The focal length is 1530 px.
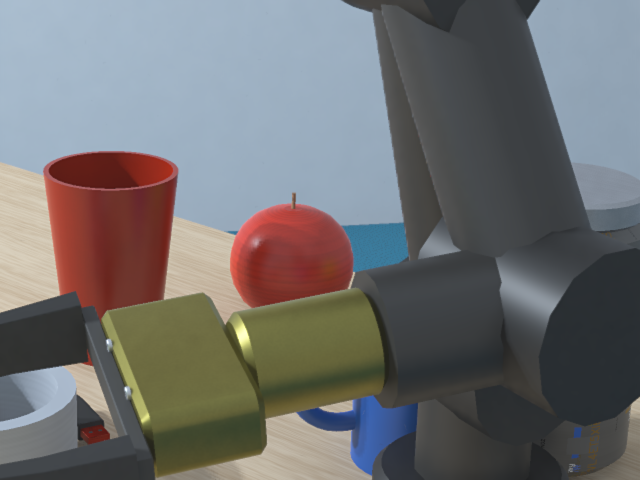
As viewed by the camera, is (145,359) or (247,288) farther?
(247,288)

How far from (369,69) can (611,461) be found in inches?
115.10

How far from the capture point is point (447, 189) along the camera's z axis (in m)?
0.591

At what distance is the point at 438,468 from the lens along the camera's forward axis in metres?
0.697

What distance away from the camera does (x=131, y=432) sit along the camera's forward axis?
52.3cm

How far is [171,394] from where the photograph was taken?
1.742ft

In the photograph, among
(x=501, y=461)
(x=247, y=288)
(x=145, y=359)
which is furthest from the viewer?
(x=247, y=288)

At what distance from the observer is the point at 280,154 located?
3681mm

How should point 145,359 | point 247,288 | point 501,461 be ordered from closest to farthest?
point 145,359, point 501,461, point 247,288

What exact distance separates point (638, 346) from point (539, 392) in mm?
48

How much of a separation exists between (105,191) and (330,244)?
159 mm

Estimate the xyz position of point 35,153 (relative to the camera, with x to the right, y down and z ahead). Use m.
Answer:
(-0.657, -0.200, 3.530)

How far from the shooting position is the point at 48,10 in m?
3.428

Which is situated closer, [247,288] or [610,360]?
[610,360]

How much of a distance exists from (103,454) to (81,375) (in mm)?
384

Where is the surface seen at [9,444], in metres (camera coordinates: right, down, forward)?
(-0.145, 0.095, 0.712)

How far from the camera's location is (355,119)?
369.9cm

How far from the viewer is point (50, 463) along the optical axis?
0.501 m

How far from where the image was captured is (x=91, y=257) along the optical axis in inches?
33.93

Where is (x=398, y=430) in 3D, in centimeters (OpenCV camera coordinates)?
(3.9, 9.5, 76.3)

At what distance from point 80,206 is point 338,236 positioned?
17.4cm

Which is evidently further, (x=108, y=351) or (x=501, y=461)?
(x=501, y=461)

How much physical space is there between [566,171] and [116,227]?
1.107 feet
